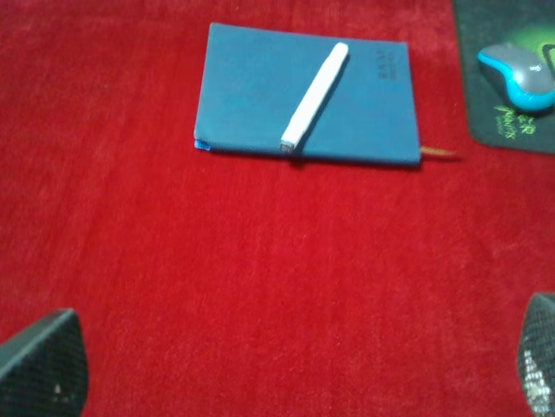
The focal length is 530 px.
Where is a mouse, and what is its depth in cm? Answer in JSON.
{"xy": [519, 77], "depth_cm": 53.7}
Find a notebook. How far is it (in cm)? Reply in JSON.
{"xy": [261, 96], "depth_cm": 51.5}
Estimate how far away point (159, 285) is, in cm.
41.7
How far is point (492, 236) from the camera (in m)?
0.468
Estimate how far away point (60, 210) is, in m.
0.447
